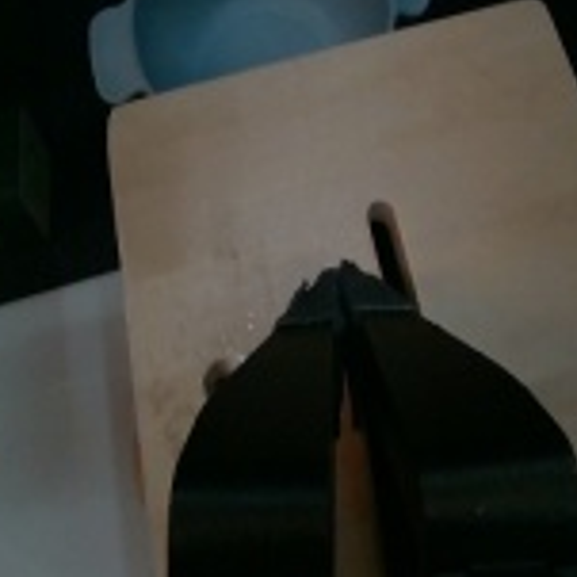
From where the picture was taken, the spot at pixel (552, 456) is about 74 mm away.
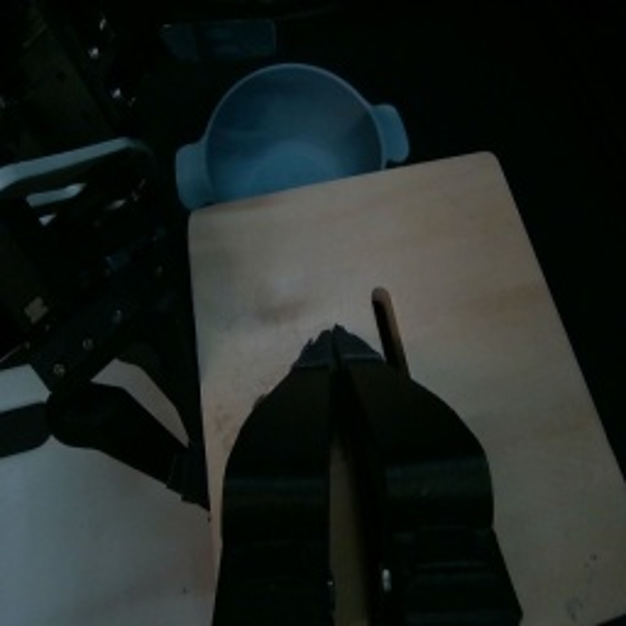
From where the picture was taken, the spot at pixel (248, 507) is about 71 mm away.
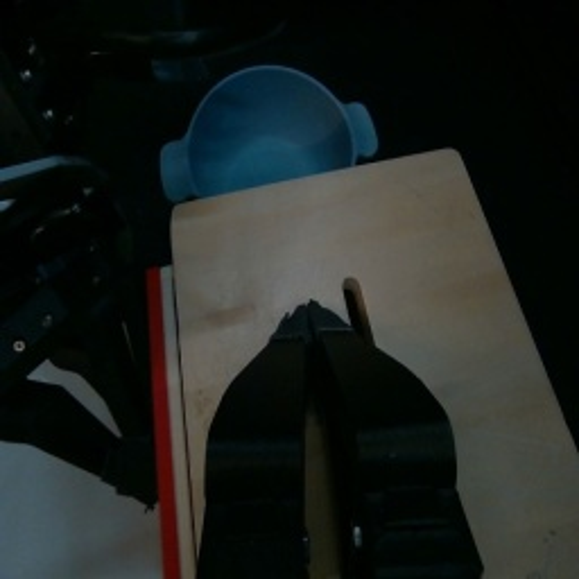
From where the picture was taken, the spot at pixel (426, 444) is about 72 mm away.
